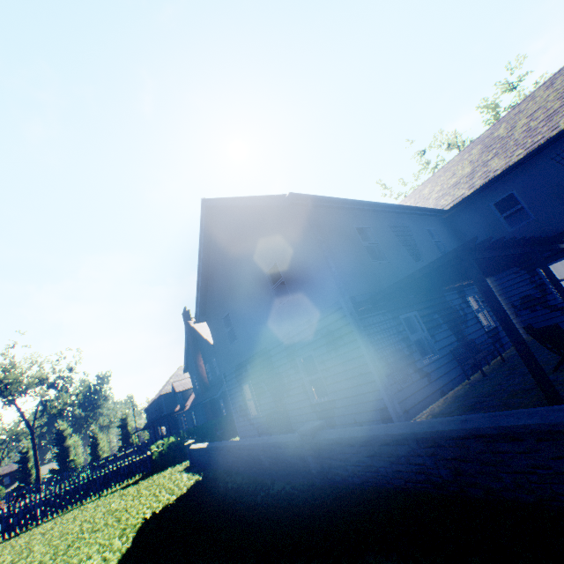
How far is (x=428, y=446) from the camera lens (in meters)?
3.68

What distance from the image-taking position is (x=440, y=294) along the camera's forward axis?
1085 centimetres

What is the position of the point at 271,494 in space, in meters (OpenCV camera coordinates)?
(-0.22, 4.52, 5.98)

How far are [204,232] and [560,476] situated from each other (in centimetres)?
1411

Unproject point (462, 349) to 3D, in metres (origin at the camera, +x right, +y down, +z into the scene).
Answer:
(6.19, 2.31, 9.68)

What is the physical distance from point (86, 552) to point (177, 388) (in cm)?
3212

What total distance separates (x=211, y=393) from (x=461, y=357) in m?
21.0

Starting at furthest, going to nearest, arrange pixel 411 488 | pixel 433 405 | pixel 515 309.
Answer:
pixel 515 309, pixel 433 405, pixel 411 488

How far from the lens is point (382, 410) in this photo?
730 centimetres

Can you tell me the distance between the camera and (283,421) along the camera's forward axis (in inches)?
427

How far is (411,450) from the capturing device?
3.88 metres

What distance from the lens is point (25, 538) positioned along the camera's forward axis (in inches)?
433

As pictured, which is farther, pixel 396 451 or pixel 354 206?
pixel 354 206

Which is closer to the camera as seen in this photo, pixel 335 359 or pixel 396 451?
pixel 396 451

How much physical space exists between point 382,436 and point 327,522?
57.0 inches

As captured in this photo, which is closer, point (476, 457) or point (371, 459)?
point (476, 457)

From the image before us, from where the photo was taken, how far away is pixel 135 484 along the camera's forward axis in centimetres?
1428

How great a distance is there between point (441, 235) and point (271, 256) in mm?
8738

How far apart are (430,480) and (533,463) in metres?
1.33

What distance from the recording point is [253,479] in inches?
298

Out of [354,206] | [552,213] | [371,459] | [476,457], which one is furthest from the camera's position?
[552,213]

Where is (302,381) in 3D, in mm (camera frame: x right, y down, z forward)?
(723, 3463, 9852)

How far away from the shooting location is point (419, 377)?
8086mm
